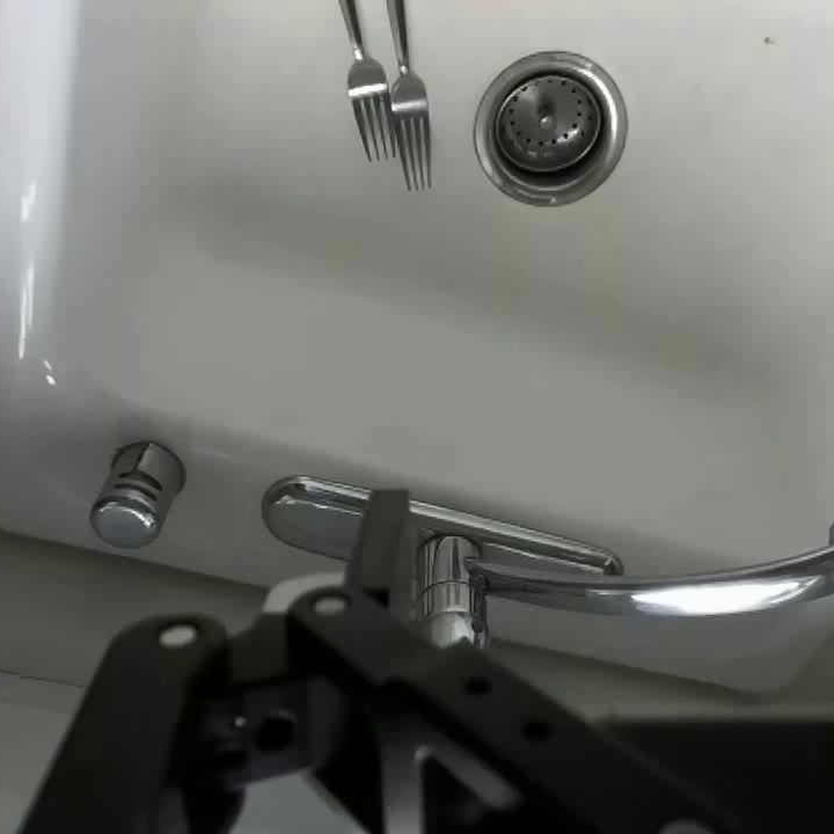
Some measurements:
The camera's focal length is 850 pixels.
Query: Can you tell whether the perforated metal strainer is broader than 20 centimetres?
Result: no
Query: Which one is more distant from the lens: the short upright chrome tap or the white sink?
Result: the white sink
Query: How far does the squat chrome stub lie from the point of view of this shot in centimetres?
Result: around 50.8 centimetres
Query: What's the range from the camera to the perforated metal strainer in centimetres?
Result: around 63.6 centimetres
